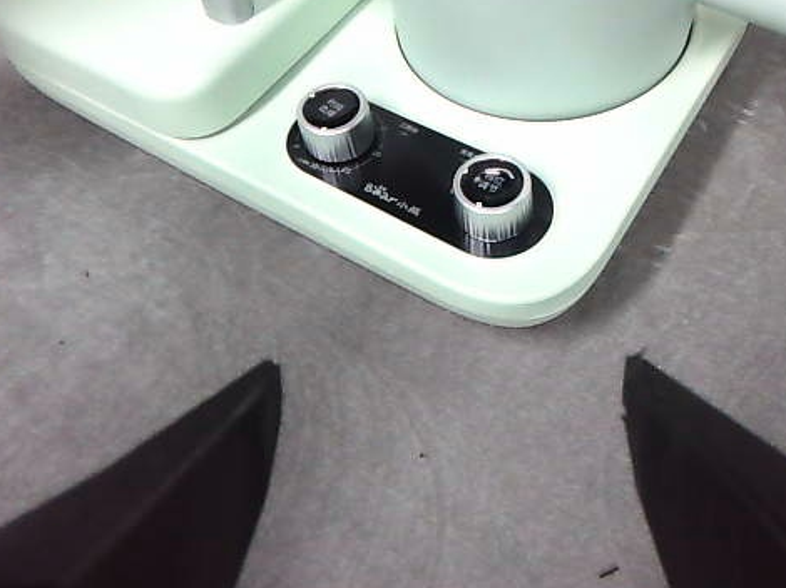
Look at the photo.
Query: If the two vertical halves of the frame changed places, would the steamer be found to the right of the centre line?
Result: no
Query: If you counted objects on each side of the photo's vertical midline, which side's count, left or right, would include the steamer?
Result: right
